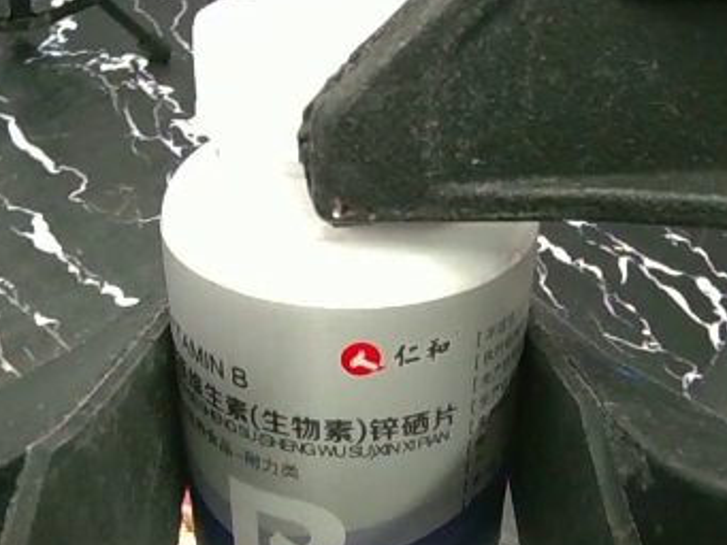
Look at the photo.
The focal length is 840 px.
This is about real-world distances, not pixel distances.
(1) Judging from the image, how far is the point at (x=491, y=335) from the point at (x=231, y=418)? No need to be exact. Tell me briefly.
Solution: Best guess: 3 centimetres.
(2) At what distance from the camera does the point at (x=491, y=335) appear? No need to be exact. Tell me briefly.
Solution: Looks like 11 centimetres.
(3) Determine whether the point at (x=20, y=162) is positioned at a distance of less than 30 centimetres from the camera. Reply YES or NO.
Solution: NO
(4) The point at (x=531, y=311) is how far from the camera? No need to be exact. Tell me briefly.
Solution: Depth: 13 centimetres.
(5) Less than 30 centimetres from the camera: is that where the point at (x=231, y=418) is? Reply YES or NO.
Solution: YES
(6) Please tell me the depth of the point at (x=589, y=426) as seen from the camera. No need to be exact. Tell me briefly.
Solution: It's roughly 9 centimetres from the lens.
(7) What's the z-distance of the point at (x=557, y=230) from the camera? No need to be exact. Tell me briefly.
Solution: 58 centimetres from the camera.
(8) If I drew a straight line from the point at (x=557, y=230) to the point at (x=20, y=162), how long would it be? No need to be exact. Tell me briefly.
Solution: Looks like 35 centimetres.
